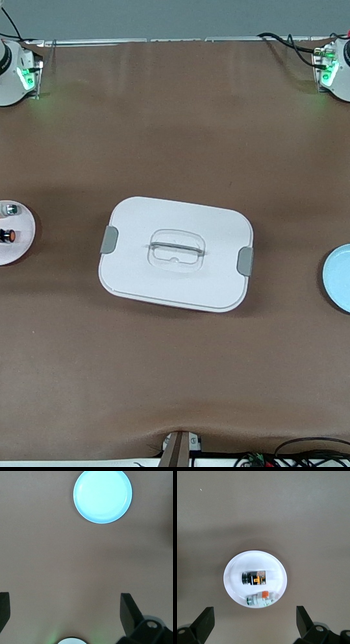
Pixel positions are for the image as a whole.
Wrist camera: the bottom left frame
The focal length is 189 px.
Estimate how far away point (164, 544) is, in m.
0.634
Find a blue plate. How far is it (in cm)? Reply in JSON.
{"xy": [102, 493], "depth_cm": 60.8}
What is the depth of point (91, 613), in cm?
70.0
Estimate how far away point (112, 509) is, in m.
0.615
